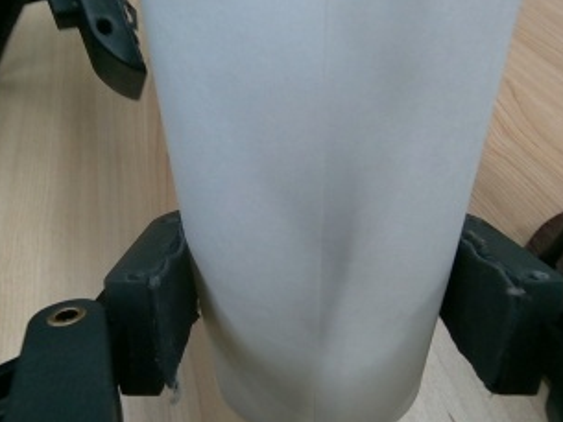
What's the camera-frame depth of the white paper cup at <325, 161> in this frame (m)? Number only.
0.055
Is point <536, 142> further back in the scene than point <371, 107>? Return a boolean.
True
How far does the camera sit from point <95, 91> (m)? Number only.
0.295
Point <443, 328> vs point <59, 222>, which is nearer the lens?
point <443, 328>
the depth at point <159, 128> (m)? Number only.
0.264
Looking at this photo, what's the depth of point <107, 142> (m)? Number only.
0.258
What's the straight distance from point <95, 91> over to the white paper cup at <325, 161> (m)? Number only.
0.291
